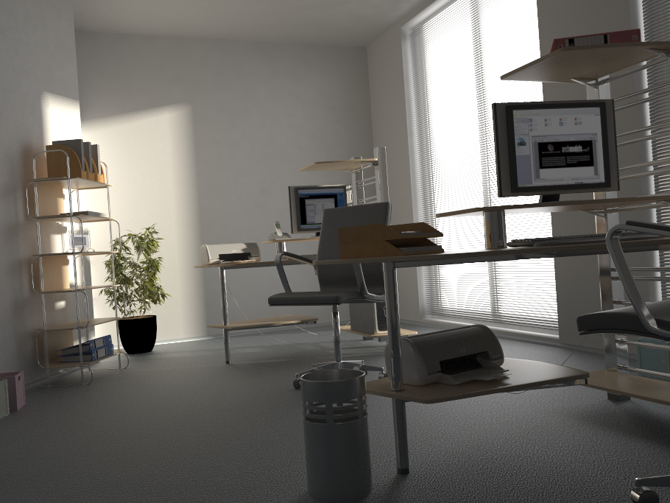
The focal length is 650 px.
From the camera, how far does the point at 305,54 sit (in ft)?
22.7

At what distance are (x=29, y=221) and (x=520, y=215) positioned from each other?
3635mm

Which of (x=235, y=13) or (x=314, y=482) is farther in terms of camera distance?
(x=235, y=13)

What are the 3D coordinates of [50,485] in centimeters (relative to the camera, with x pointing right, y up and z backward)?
(-101, -83, -231)

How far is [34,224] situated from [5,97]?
0.87m

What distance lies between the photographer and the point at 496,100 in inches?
205

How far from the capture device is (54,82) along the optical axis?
4.96 meters

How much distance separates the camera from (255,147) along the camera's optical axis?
669cm

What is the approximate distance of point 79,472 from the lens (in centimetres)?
244

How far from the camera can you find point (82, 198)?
5283 mm

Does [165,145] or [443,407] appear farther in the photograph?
[165,145]

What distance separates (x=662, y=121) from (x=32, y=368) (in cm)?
426

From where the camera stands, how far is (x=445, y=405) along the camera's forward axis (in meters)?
3.10

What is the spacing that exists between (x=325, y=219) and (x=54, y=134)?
2.27 m

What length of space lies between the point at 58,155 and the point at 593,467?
12.8 feet

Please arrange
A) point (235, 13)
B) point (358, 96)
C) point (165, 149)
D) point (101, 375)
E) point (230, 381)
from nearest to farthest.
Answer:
point (230, 381) → point (101, 375) → point (235, 13) → point (165, 149) → point (358, 96)

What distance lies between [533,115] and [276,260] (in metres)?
1.78

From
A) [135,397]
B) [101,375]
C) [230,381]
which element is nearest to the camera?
[135,397]

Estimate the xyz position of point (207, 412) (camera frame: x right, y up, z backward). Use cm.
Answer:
(-64, -81, -329)

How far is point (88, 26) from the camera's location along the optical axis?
19.7 feet

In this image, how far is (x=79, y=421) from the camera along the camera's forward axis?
327 centimetres

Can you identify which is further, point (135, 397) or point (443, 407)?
point (135, 397)

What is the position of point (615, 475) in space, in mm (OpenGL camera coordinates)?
(882, -703, -2050)
